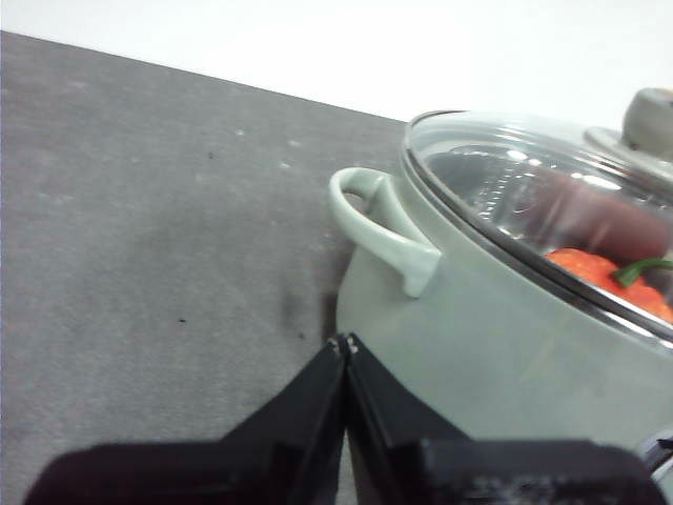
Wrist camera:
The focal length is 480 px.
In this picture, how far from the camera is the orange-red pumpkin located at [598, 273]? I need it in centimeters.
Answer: roughly 26.2cm
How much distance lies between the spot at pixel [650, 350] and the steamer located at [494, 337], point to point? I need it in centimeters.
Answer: roughly 4.9cm
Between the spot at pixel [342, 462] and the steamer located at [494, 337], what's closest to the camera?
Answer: the steamer located at [494, 337]
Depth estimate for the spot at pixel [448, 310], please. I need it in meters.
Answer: roughly 0.191m
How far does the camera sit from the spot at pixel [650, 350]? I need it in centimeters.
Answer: roughly 15.6cm
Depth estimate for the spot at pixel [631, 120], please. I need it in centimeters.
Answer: roughly 22.8cm
